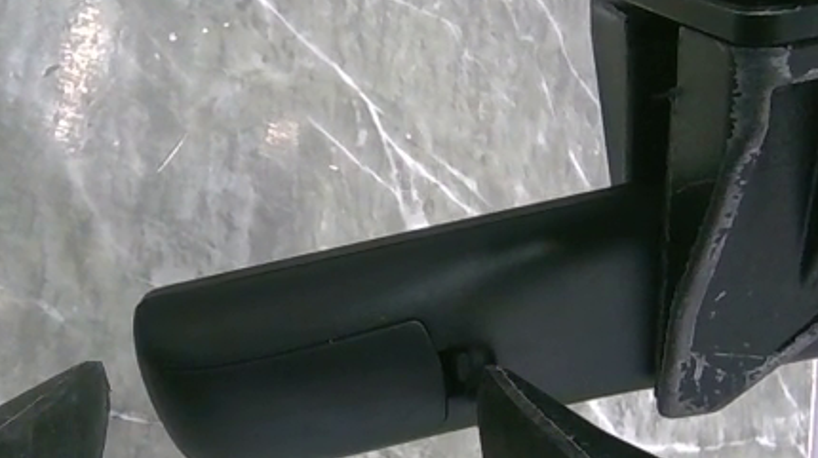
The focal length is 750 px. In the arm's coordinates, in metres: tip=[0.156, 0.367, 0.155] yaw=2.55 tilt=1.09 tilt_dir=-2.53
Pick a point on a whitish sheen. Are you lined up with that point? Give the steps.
Whitish sheen: pixel (82, 50)
Spot straight below the gripper: (288, 386)
Offset right in the image ≈ -0.002 m
Offset up in the image ≈ 0.121 m
Image right, in the arm's axes = (cos(yaw), sin(yaw)) = (cos(2.55), sin(2.55)) = (-0.830, 0.558)
Image up, in the arm's axes = (-sin(yaw), cos(yaw)) = (-0.558, -0.830)
Move = offset right · image right + offset up · image up = -0.002 · (-0.830, 0.558) + 0.121 · (-0.558, -0.830) = (-0.066, -0.102) m
Target = tip + move = (0.156, 0.367) + (-0.066, -0.102) = (0.090, 0.265) m
Distance to move = √((-0.066)² + (-0.102)²) = 0.121 m
Lined up (within 0.02 m)? 0.121 ≥ 0.02, so no
